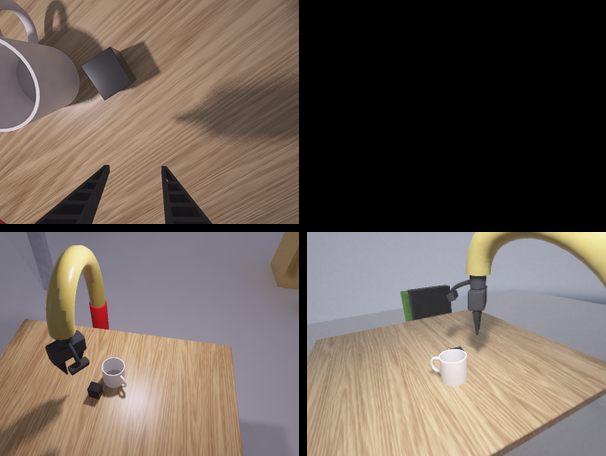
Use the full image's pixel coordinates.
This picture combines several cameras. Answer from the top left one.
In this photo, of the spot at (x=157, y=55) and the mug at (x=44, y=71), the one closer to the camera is the mug at (x=44, y=71).
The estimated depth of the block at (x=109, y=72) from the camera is 0.166m.
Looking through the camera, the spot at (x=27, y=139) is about 0.248m away.
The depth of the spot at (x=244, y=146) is 0.252m.
